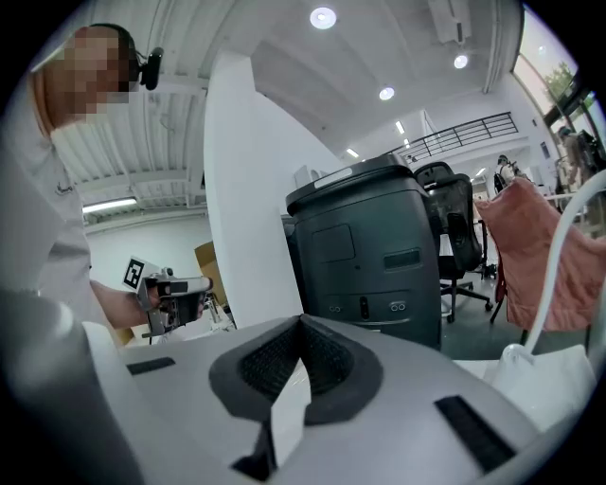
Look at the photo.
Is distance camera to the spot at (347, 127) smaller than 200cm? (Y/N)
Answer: N
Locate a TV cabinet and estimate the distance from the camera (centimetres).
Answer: I don't see a TV cabinet.
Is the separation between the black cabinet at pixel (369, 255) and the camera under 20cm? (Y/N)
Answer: N
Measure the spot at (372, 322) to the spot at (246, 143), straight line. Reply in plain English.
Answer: The estimated distance from the spot at (246, 143) to the spot at (372, 322) is 85.7cm.
